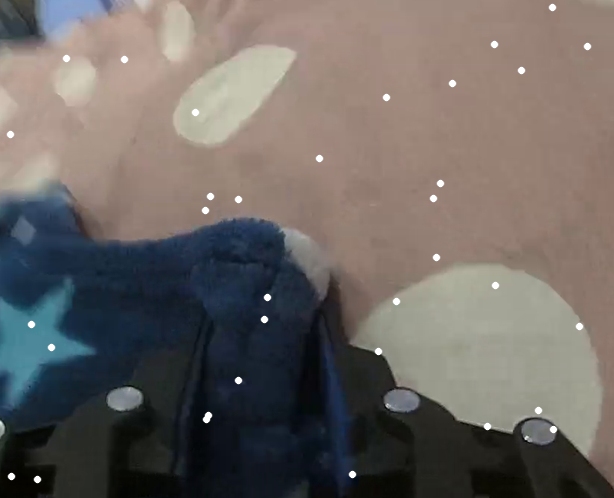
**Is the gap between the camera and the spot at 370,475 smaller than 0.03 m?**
No

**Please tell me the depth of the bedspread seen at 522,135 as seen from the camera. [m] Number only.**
0.121

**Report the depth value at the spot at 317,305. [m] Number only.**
0.118

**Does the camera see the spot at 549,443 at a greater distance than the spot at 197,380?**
No

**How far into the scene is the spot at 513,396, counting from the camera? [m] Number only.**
0.089

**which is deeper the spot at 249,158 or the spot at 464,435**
spot at 249,158

